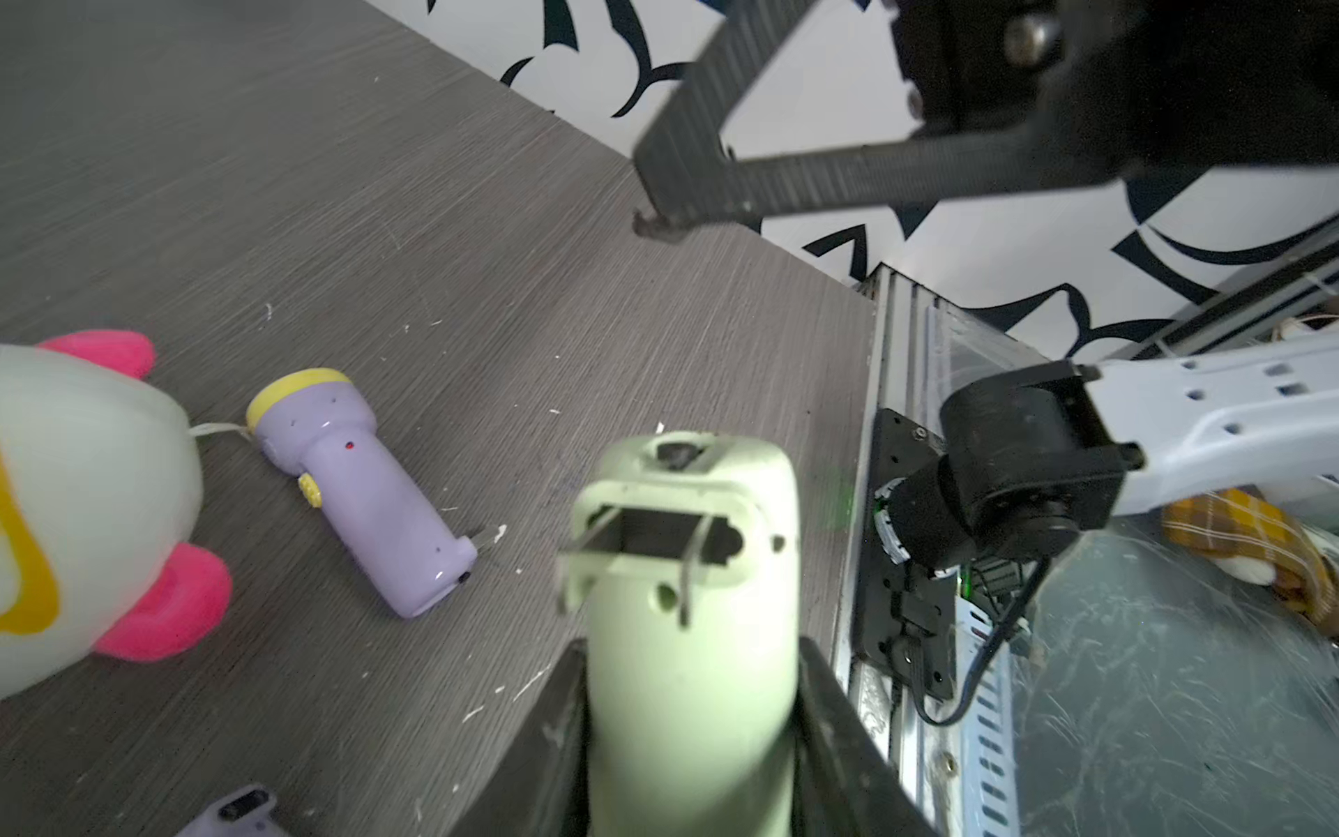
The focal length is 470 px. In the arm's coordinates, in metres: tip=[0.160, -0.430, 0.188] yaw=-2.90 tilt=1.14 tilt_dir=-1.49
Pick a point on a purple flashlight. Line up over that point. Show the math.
Purple flashlight: at (362, 492)
Where the gripper would land: (682, 666)
Error right in the image ≈ -0.111 m
Error up in the image ≈ 0.083 m
Image right, in the arm's axes = (cos(yaw), sin(yaw)) = (cos(-2.90), sin(-2.90)) = (-0.971, -0.239)
Image up, in the arm's axes = (-sin(yaw), cos(yaw)) = (0.239, -0.971)
Move = error right × image right + error up × image up = -0.111 × (-0.971, -0.239) + 0.083 × (0.239, -0.971) = (0.128, -0.054) m
Goal = tip + move = (0.160, -0.430) + (0.128, -0.054) = (0.288, -0.484) m
Distance to move = √(0.128² + (-0.054)²) = 0.139 m
Lined up to begin with (within 0.02 m)? 0.139 ≥ 0.02, so no
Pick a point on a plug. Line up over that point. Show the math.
Plug: at (685, 579)
Where the gripper would land: (682, 666)
Error right in the image ≈ -0.015 m
Error up in the image ≈ 0.002 m
Image right, in the arm's axes = (cos(yaw), sin(yaw)) = (cos(-2.90), sin(-2.90)) = (-0.971, -0.239)
Image up, in the arm's axes = (-sin(yaw), cos(yaw)) = (0.239, -0.971)
Move = error right × image right + error up × image up = -0.015 × (-0.971, -0.239) + 0.002 × (0.239, -0.971) = (0.015, 0.002) m
Goal = tip + move = (0.160, -0.430) + (0.015, 0.002) = (0.175, -0.428) m
Distance to move = √(0.015² + 0.002²) = 0.015 m
Lined up to begin with (within 0.02 m)? 0.015 < 0.02, so yes
